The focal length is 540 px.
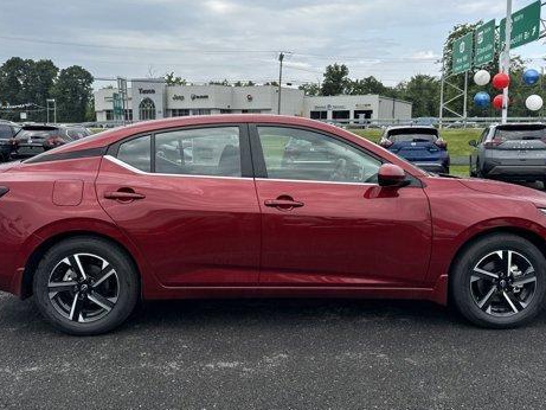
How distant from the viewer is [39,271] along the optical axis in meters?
3.80

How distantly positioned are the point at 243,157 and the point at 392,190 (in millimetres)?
1085

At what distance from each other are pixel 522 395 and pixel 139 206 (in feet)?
8.63

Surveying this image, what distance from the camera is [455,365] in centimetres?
340

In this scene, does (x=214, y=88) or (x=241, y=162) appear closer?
(x=241, y=162)

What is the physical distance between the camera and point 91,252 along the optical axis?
3.77m

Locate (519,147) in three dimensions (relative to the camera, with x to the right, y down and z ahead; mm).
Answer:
(5362, -1252, 11715)

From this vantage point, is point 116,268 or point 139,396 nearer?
point 139,396

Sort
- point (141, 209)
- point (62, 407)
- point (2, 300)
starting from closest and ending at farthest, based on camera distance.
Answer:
point (62, 407), point (141, 209), point (2, 300)

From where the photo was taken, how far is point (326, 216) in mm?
3728

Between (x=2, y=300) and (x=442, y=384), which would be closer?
(x=442, y=384)

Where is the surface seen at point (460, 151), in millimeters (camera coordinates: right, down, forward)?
(9548, -2753, 27502)

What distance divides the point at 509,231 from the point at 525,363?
93 centimetres

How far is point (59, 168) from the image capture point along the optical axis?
3.88 meters

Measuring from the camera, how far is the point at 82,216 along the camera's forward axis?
12.2 feet

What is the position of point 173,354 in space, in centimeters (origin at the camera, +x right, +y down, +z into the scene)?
(-65, 97, 357)

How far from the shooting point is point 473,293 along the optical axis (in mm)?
3907

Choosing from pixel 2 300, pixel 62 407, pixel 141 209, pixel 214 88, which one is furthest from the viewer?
pixel 214 88

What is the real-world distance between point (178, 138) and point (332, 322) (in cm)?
179

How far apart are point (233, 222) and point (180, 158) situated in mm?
644

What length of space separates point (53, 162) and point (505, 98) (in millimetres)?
19113

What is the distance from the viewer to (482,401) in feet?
9.78

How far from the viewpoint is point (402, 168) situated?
3.79 metres
